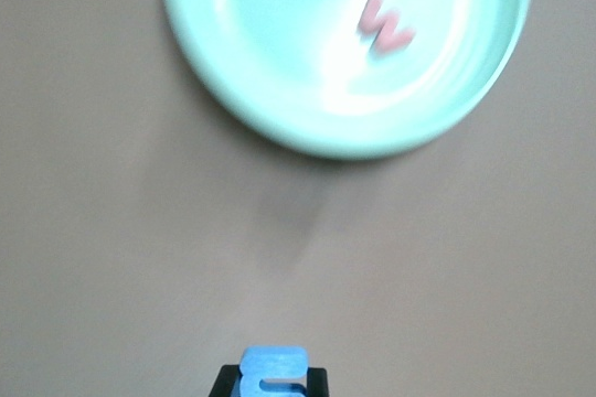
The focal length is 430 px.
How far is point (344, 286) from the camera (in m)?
0.269
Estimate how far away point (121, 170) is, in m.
0.245
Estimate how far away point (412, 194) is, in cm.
26.9
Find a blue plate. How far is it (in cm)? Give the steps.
Position in the image: (283, 46)
Edges: (192, 66), (503, 66)
Size in the image = 503 - 192 = 311 px
True size ≈ 17.0 cm
Depth = focal length * true size / size in the image = 430 * 17.0 / 311 = 23.5 cm
